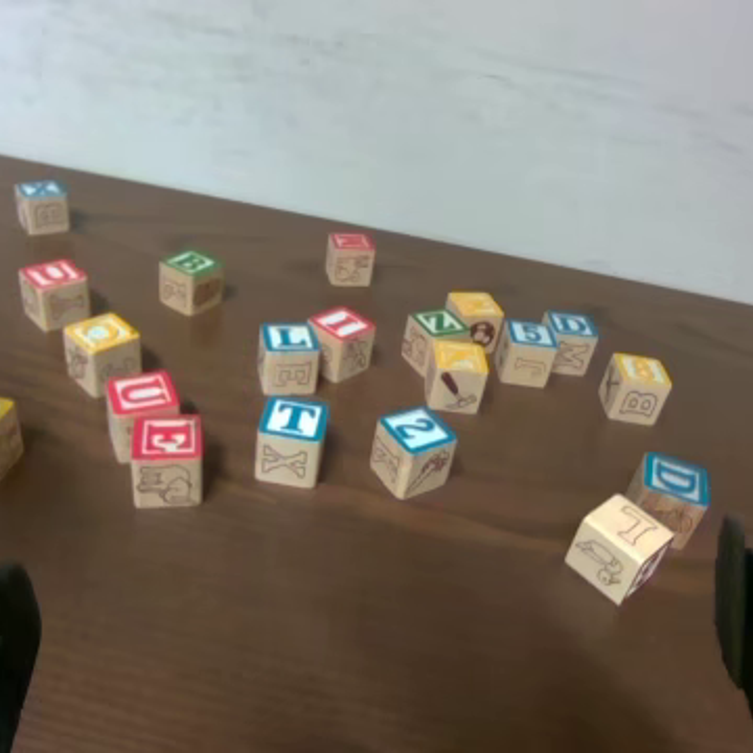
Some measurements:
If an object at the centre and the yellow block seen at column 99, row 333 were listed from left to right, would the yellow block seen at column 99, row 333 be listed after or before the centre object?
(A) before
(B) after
(A)

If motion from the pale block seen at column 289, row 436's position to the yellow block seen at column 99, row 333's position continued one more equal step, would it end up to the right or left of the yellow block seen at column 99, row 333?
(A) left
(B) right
(A)

